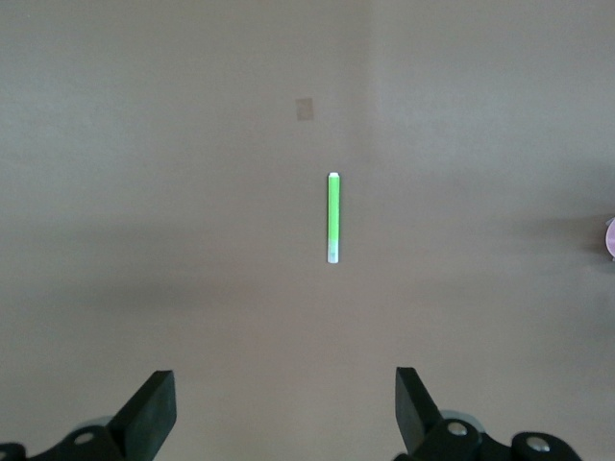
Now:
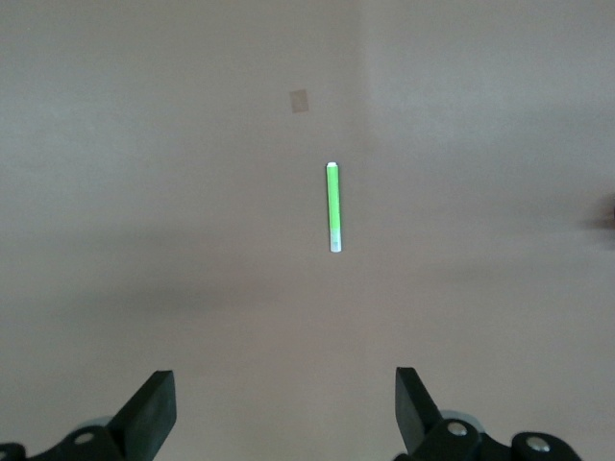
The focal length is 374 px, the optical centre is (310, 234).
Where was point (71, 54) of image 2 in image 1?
[72, 46]
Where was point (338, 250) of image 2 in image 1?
[335, 261]
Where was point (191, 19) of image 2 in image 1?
[200, 20]
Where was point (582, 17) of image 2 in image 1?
[583, 47]
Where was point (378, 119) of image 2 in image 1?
[382, 132]
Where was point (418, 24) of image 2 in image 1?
[427, 41]
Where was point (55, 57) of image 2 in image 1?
[55, 47]
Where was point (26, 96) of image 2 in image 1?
[21, 86]
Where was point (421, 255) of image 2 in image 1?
[417, 270]
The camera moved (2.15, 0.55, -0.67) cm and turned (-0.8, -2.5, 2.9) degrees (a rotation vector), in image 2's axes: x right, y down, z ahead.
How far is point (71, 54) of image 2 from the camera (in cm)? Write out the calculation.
Same point in image 1: (72, 46)
Lens distortion: small
Without the rotation = (72, 46) rotated by (0.8, 2.5, -2.9) degrees = (84, 56)
Shift in x = 84 - 71 = 13 px
Pixels from centre = 84 - 310 = -226 px
Depth = (focal length * move right - pixels from centre * move ahead) / shift = (374 * 2.15 - (-226) * (-0.67)) / 13 = (804.1 - 151.42) / 13 = 652.68 / 13 = 50.2 cm
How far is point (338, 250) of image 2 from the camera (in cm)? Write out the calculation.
Same point in image 1: (335, 261)
Lens distortion: small
Without the rotation = (335, 261) rotated by (0.8, 2.5, -2.9) degrees = (353, 254)
Shift in x = 353 - 338 = 15 px
Pixels from centre = 353 - 310 = 43 px
Depth = (focal length * move right - pixels from centre * move ahead) / shift = (374 * 2.15 - 43 * (-0.67)) / 15 = (804.1 - (-28.81)) / 15 = 832.91 / 15 = 55.5 cm
